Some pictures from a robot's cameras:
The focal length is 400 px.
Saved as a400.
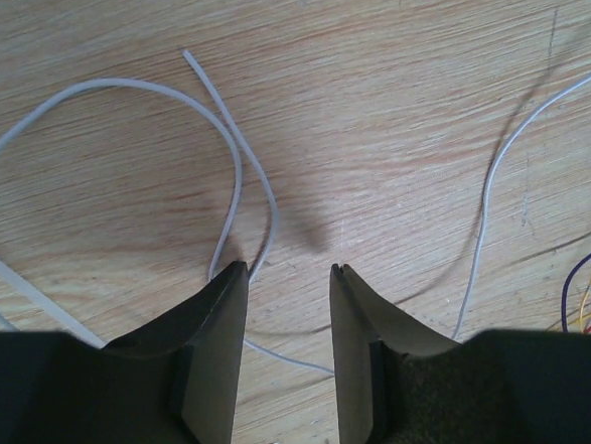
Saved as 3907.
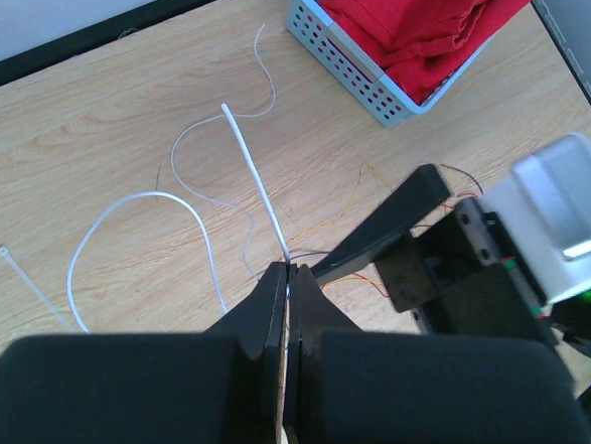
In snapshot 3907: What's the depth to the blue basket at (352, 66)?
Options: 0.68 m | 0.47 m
0.47 m
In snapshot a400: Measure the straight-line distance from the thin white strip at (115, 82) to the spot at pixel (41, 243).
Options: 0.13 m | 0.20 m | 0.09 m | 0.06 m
0.06 m
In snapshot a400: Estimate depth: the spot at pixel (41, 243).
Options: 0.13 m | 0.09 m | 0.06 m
0.13 m
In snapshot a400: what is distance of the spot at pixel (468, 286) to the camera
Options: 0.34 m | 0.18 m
0.18 m
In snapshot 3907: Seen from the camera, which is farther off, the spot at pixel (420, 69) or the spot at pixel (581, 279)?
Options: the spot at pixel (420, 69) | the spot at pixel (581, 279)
the spot at pixel (420, 69)
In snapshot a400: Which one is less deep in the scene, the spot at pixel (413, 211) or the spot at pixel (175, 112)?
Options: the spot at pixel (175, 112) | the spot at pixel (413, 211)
the spot at pixel (175, 112)
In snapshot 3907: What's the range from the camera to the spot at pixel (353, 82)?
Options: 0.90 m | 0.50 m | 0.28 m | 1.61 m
0.50 m
